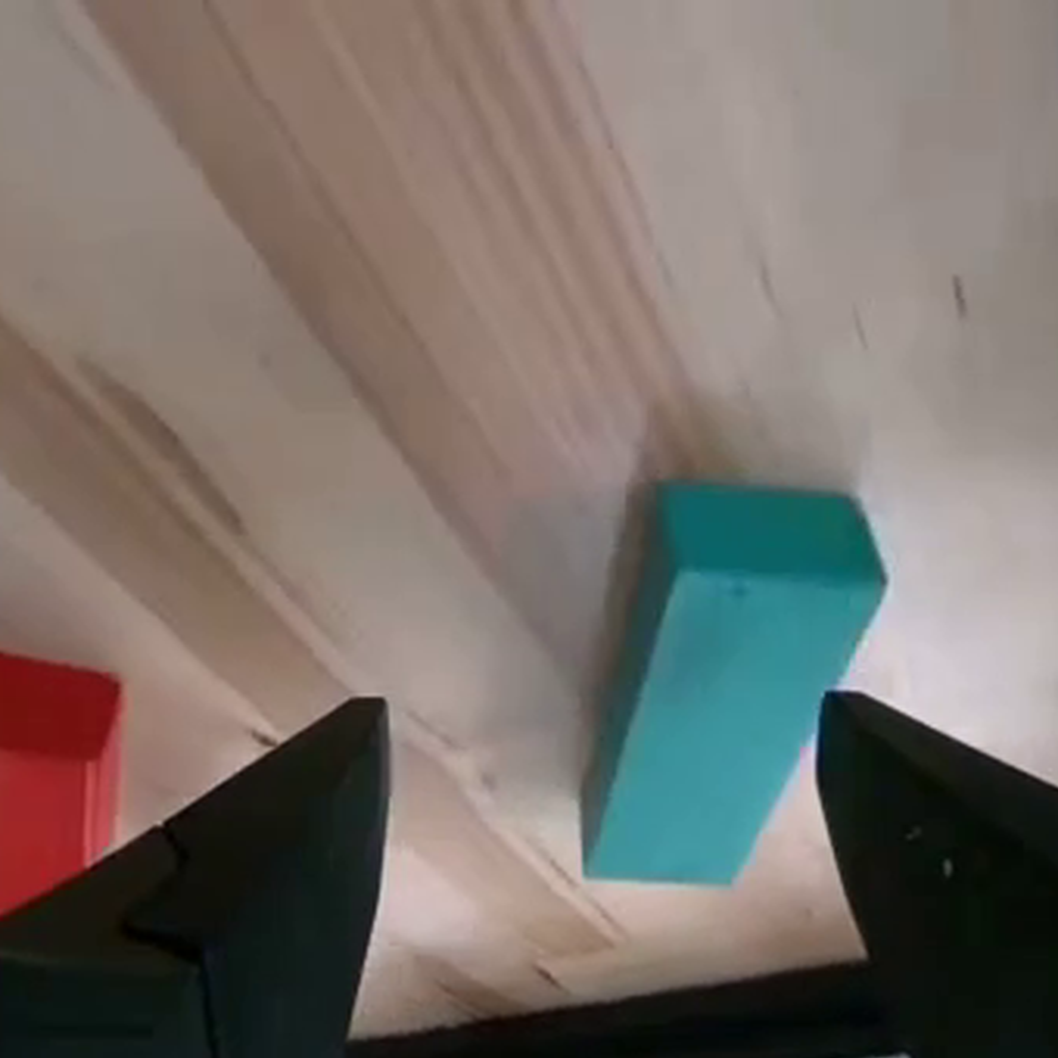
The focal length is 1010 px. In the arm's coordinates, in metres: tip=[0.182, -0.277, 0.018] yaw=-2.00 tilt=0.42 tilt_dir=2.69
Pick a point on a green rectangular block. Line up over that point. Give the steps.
Green rectangular block: at (729, 676)
Spot straight below the gripper: (607, 570)
Offset right in the picture ≈ 0.014 m
Offset up in the picture ≈ -0.004 m
Picture right, in the arm's axes = (cos(yaw), sin(yaw)) = (cos(-2.00), sin(-2.00)) = (-0.416, -0.909)
Picture up, in the arm's axes = (-sin(yaw), cos(yaw)) = (0.909, -0.416)
Move = offset right * picture right + offset up * picture up = 0.014 * (-0.416, -0.909) + (-0.004) * (0.909, -0.416) = (-0.009, -0.011) m
New position = tip + move = (0.182, -0.277) + (-0.009, -0.011) = (0.173, -0.288) m
Length of the move = sqrt((-0.009)^2 + (-0.011)^2) = 0.014 m
Lined up before the move (within 0.02 m)? 0.014 < 0.02, so yes
